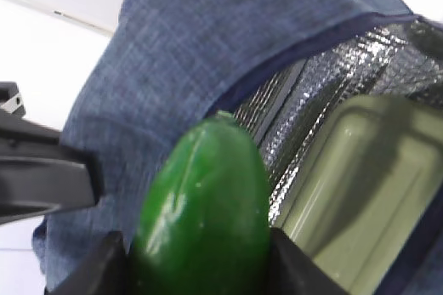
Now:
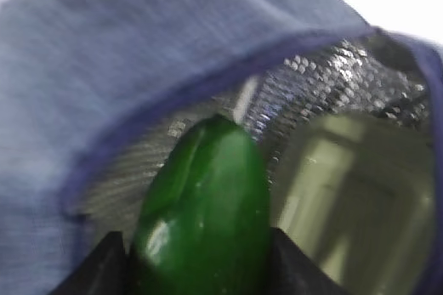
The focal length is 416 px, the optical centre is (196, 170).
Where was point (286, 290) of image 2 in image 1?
on the gripper
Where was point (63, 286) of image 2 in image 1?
on the gripper
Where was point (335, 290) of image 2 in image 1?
on the gripper
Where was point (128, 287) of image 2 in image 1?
on the gripper
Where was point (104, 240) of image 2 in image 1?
on the gripper
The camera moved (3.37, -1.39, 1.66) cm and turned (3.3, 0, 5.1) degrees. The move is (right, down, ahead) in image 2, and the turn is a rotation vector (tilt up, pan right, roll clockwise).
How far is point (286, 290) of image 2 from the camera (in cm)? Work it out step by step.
Same point in image 1: it moves with the camera, so can't triangulate
Depth ≈ 9.1 cm
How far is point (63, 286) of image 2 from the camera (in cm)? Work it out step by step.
Same point in image 1: it moves with the camera, so can't triangulate
Depth ≈ 8.6 cm
